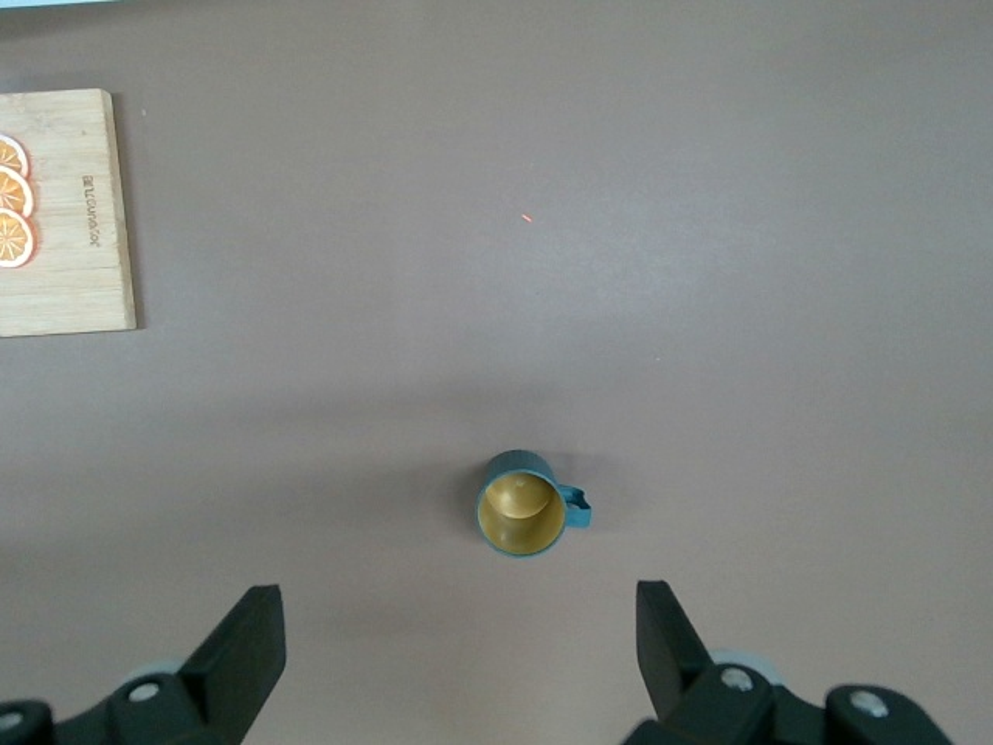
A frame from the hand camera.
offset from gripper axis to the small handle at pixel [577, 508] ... right: 3.4 inches, down: 4.2 inches
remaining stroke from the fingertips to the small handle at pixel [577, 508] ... 14.8 inches
